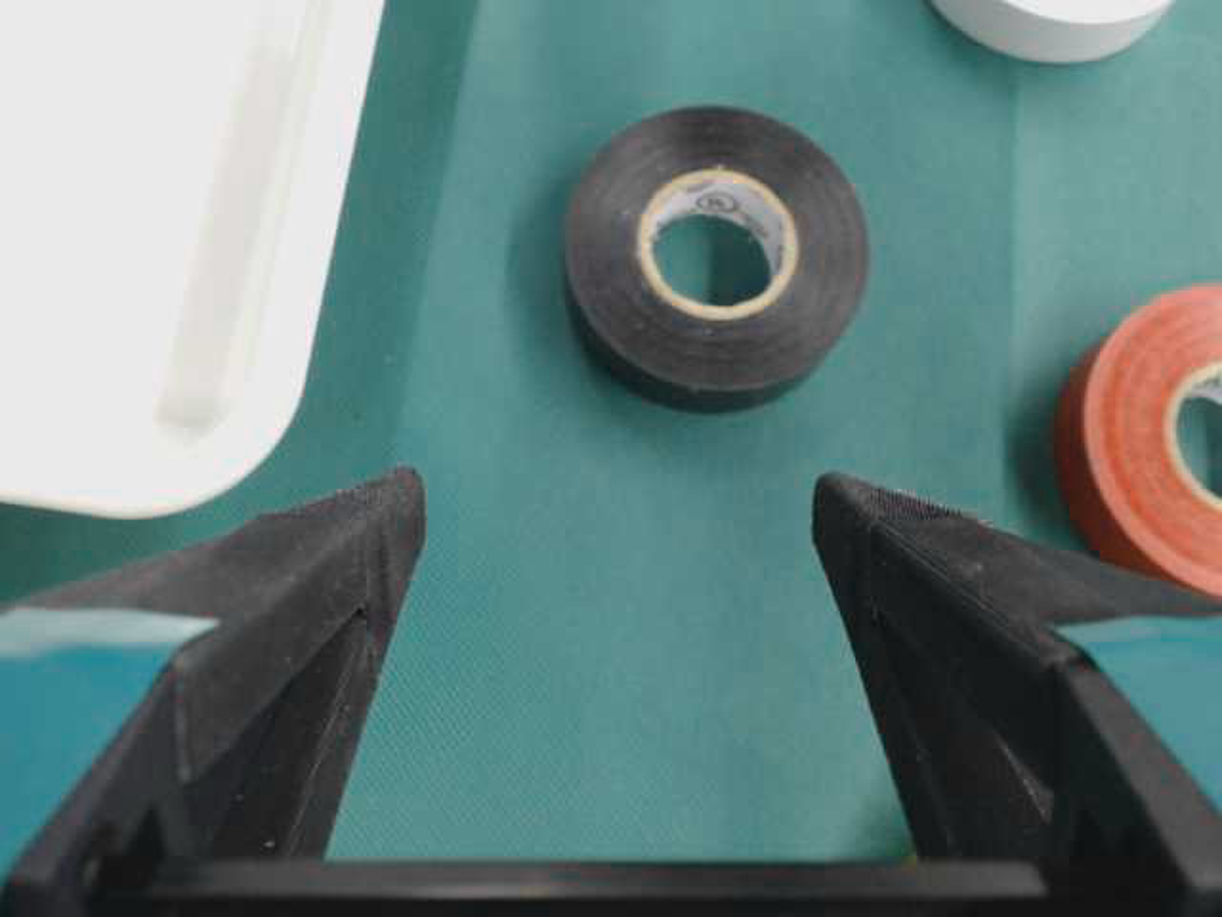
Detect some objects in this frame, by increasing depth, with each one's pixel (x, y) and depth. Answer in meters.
red tape roll: [1127, 486], 0.268 m
black tape roll: [758, 172], 0.281 m
white plastic tray: [174, 172], 0.291 m

